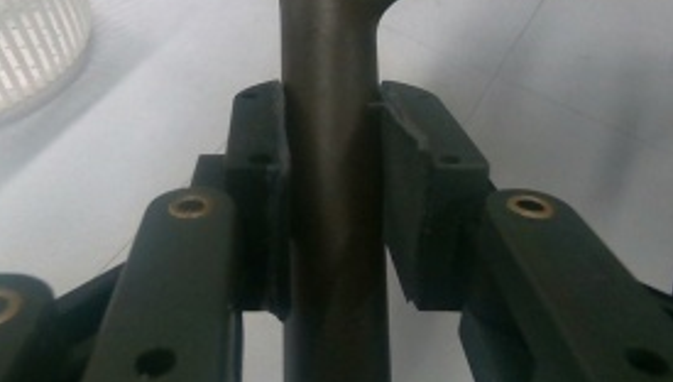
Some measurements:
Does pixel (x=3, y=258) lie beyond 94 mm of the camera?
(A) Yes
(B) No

(A) Yes

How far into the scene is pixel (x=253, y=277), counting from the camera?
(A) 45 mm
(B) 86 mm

(B) 86 mm

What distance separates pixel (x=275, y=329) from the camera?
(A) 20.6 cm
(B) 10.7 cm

(A) 20.6 cm

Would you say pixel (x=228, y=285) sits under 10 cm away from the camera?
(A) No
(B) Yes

(B) Yes

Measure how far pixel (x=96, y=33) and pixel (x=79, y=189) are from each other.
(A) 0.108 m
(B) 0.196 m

(A) 0.108 m

